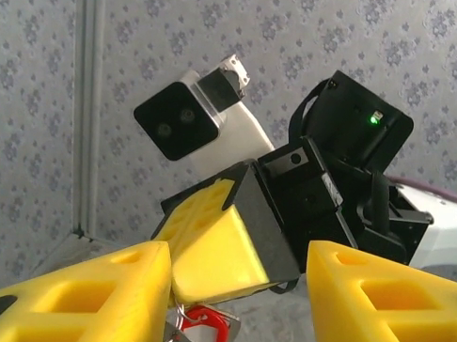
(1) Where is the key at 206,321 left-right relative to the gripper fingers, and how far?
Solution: 1.2 cm left
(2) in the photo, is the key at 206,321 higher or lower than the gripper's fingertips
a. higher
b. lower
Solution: b
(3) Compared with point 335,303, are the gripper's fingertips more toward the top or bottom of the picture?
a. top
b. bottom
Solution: a
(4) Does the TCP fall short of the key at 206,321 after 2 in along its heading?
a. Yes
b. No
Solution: b
